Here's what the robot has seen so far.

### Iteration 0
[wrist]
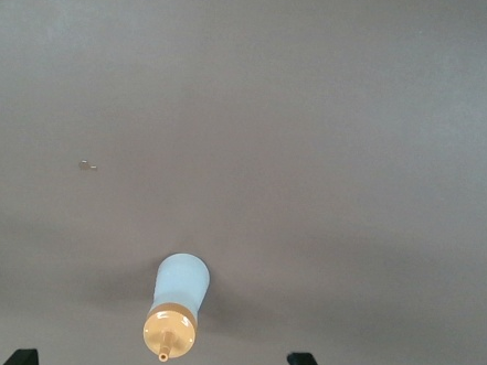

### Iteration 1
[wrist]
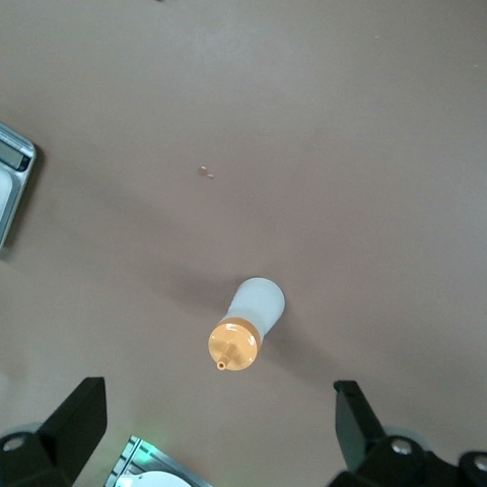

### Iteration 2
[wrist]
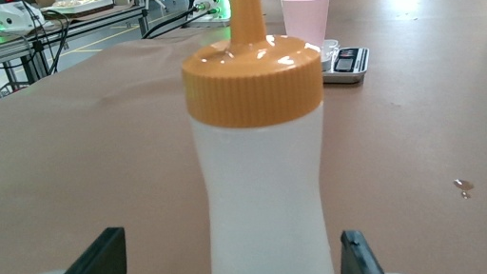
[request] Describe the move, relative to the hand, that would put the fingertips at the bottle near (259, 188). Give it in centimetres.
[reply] Right 1.0cm / up 3.3cm / back 2.9cm
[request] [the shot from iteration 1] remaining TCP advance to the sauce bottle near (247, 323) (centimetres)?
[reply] 25.4cm
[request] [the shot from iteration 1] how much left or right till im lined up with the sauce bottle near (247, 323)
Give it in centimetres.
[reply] Right 1.1cm
